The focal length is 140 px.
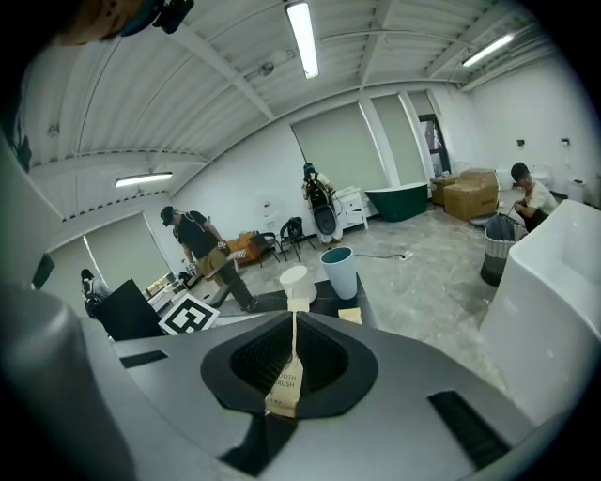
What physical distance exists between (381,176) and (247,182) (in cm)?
298.2

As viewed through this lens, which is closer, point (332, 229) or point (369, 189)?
point (332, 229)

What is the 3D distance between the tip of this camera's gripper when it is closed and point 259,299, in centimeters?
45.0

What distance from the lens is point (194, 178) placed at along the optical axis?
10.445 ft

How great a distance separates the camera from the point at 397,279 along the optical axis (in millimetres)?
1204

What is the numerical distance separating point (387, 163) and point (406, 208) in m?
1.066

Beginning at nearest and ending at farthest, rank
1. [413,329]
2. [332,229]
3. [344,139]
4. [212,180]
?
[413,329], [332,229], [344,139], [212,180]

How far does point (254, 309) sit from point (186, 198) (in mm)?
4515

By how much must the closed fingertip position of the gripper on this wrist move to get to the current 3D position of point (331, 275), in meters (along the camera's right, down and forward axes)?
(0.088, 0.029, 0.229)

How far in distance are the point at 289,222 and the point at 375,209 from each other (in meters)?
1.783

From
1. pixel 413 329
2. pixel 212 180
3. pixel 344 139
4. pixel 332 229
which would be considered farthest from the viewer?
pixel 212 180

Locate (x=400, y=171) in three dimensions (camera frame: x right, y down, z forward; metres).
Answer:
(2.188, -1.495, 2.465)

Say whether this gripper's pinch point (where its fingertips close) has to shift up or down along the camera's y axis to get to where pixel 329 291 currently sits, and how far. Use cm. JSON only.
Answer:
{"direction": "down", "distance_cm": 9.5}

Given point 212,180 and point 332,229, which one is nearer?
point 332,229

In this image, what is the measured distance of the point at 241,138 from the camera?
2549 mm

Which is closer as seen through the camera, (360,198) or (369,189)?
(360,198)

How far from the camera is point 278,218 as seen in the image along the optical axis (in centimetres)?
316.7

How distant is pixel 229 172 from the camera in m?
3.017

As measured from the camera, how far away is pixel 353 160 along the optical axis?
2.638 metres

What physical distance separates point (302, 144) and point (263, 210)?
65.80 inches

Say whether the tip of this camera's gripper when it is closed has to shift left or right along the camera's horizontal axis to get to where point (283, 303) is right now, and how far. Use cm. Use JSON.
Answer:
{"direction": "left", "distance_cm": 3.9}

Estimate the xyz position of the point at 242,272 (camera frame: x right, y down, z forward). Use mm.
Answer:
(-1183, 674, 2945)

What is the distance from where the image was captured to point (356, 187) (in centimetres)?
281.2

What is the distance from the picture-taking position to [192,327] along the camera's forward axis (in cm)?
14.4

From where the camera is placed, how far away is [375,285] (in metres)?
1.283

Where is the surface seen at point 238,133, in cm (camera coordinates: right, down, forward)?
(-125.2, -231.7, 250.7)

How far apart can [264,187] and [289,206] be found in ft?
2.347
